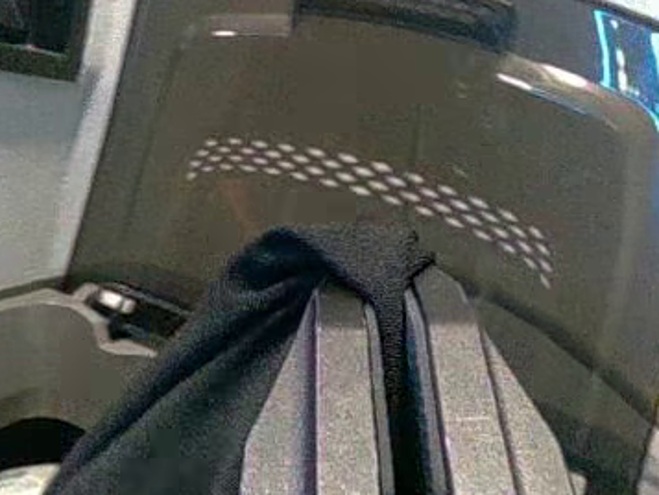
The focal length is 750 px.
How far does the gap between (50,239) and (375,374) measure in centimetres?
71.4

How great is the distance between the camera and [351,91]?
0.500m

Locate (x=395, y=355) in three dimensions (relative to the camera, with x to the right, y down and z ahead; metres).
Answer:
(0.008, 0.013, 0.090)

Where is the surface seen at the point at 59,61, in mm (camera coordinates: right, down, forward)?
(-249, -171, 667)

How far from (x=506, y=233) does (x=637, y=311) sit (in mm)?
88

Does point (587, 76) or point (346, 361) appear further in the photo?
point (587, 76)

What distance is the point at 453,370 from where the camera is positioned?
0.082m

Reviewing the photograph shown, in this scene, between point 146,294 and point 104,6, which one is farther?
point 104,6

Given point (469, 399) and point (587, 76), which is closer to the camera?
point (469, 399)

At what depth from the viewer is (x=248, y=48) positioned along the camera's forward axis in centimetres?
52.4

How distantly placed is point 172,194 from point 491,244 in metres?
0.236

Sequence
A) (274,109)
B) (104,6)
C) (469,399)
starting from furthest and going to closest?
(104,6)
(274,109)
(469,399)

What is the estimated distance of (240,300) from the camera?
0.114 metres

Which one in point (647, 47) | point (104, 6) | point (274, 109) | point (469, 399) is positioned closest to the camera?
point (469, 399)

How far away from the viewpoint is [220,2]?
0.530m

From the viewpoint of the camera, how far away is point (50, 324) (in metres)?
0.497

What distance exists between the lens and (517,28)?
1.492 ft

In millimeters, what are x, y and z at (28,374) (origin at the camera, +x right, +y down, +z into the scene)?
(-204, 85, 504)

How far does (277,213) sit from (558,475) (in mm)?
462

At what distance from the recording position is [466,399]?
0.079 m

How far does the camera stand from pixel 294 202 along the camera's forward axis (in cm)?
52.6

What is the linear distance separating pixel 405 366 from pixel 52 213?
701 mm
